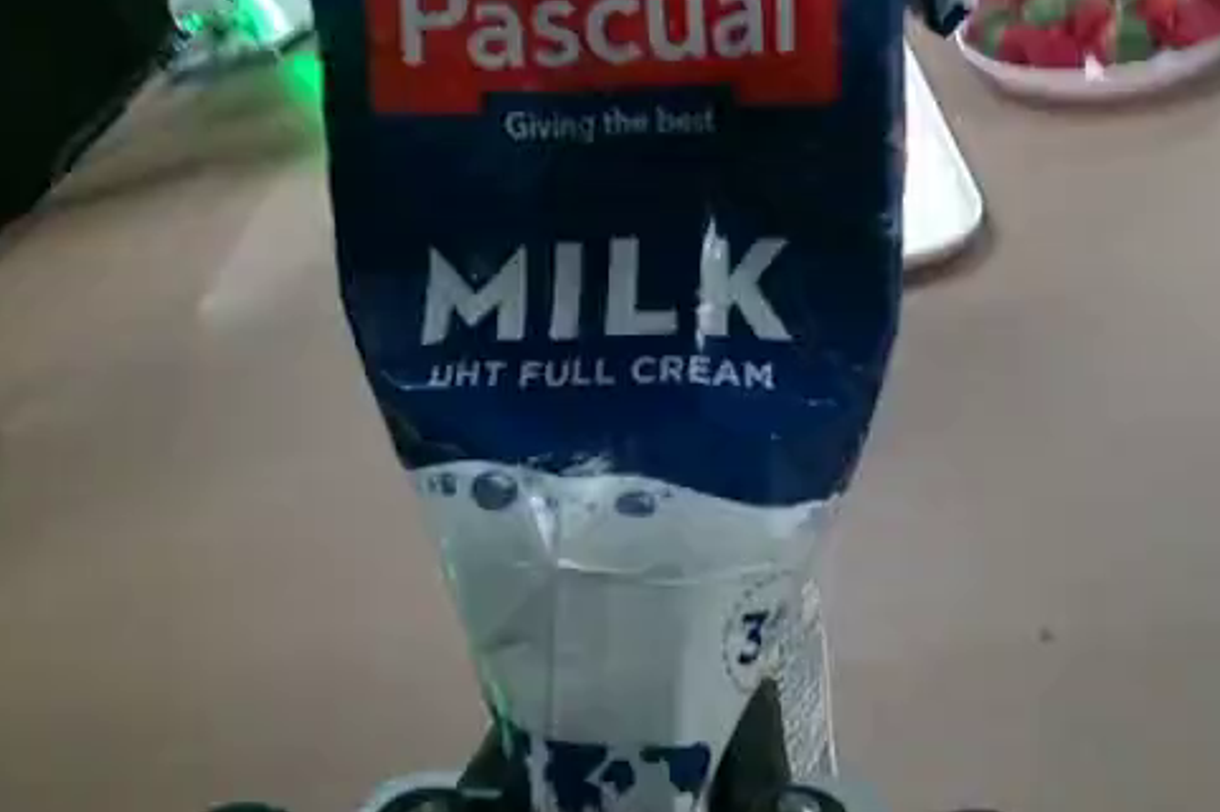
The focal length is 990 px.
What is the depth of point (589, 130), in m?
0.096
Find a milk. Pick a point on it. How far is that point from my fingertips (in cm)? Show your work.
Where the fingertips would meet: pixel (649, 724), depth ≈ 15.6 cm
Milk: pixel (625, 222), depth ≈ 9.7 cm
Ahead = object depth − fingertip depth = 9.7 − 15.6 = -5.9 cm
Right of the fingertips ≈ 0.1 cm
Down from the fingertips ≈ -7.0 cm
Total distance = √(ahead² + right² + down²) = √((-5.9)² + 0.1² + (-7.0)²) = 9.2 cm
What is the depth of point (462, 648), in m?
0.403
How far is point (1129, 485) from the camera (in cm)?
36.5
